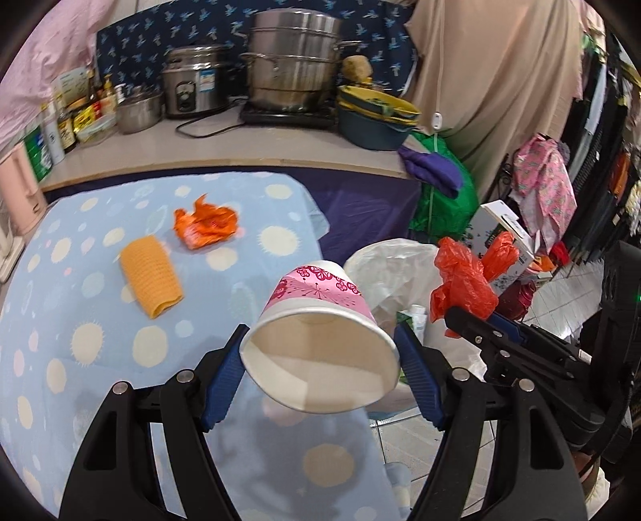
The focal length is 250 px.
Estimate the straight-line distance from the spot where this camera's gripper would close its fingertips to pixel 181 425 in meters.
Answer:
0.091

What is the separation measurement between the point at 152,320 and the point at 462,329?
0.330 meters

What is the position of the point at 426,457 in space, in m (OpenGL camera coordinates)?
(0.447, -0.833, -0.720)

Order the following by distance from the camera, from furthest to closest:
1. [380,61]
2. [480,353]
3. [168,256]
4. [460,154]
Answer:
[460,154]
[380,61]
[168,256]
[480,353]

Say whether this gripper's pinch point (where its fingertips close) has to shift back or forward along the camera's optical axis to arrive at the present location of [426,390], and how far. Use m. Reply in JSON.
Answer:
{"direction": "back", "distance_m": 0.059}

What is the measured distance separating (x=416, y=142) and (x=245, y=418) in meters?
0.921

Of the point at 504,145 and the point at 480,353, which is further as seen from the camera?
the point at 504,145

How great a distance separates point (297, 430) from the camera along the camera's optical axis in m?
0.211

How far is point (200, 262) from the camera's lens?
1.062 feet

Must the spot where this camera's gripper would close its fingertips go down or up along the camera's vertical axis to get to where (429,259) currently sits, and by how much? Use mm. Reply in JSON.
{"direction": "up", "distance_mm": 36}

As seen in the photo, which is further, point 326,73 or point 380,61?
point 380,61

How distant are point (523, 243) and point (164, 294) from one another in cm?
94.3

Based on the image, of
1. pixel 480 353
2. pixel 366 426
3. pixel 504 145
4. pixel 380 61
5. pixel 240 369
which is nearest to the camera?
pixel 240 369

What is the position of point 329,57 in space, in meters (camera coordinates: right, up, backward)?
(0.023, 0.567, -0.518)

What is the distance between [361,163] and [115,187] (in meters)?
0.591

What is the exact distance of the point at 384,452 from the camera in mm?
739

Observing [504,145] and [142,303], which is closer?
[142,303]

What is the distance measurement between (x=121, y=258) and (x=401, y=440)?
1091 mm

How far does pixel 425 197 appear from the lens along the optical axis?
2.473ft

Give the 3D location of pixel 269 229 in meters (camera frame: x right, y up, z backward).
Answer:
(-0.085, 0.050, -0.392)

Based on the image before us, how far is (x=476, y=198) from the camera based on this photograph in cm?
81.2

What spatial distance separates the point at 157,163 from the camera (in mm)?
437

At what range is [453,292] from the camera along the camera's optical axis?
0.543ft

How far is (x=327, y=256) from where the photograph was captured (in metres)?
0.869

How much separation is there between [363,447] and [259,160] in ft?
1.755

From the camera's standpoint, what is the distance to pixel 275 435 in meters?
0.202

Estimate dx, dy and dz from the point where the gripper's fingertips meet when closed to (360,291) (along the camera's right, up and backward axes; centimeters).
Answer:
(7.0, -2.0, -29.7)
